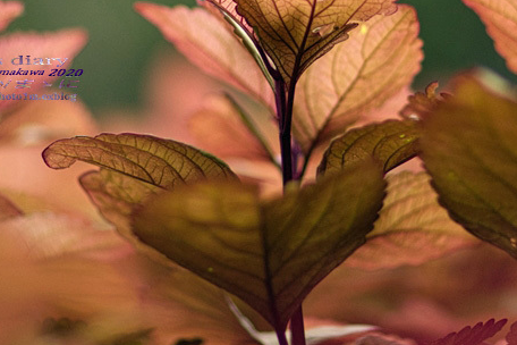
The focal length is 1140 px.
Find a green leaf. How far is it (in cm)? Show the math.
Pixel: (263, 235)
Endpoints: (144, 241), (373, 221)
Apparent size = √((373 - 144)² + (241 - 221)²) = 230 px
Actual size ≈ 5.9 cm
Depth = focal length · actual size / apparent size = 1140 · 5.9 / 230 = 29.2 cm
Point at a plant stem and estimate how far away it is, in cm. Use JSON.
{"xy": [298, 320], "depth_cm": 33.4}
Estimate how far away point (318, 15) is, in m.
0.33
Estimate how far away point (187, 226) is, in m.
0.29
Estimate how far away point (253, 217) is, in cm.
28.3
